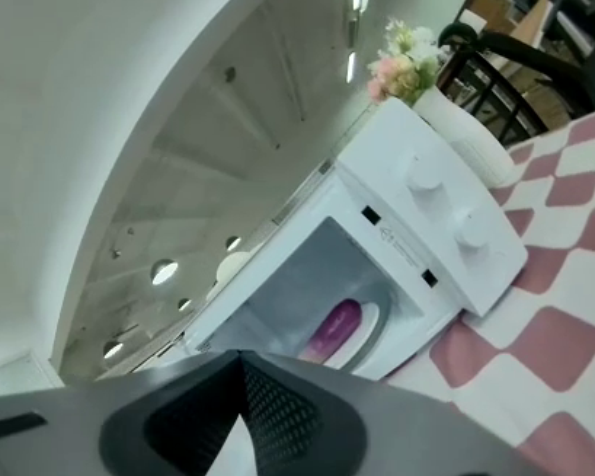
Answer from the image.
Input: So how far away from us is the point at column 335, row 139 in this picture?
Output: Approximately 4927 millimetres.
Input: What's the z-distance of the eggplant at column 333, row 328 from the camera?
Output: Approximately 331 millimetres.
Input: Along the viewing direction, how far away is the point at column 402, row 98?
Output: Approximately 406 millimetres.
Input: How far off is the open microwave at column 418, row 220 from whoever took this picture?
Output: Approximately 222 millimetres.
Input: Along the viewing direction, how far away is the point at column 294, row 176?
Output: Approximately 5163 millimetres.
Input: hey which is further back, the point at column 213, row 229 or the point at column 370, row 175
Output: The point at column 213, row 229.
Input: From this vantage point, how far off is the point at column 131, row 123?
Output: Approximately 1008 millimetres.
